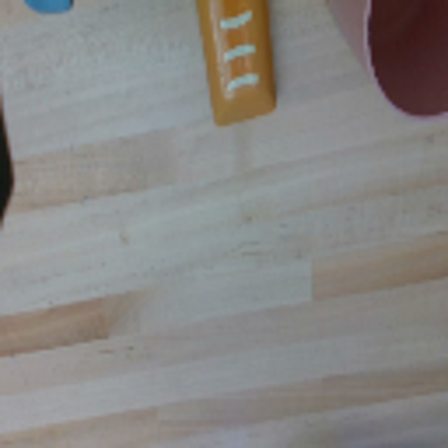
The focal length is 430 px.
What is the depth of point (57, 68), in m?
0.303
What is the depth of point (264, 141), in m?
0.323
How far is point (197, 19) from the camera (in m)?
0.292
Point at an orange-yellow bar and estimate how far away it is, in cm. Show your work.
Location: (239, 61)
Edge pixels: (209, 63), (272, 57)
Span in pixels = √((272 - 209)² + (63 - 57)²) = 63 px
True span ≈ 4.2 cm
Distance = focal length × true span / span in pixels = 430 × 4.2 / 63 = 28.7 cm
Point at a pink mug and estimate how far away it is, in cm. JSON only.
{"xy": [414, 54], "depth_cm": 26.9}
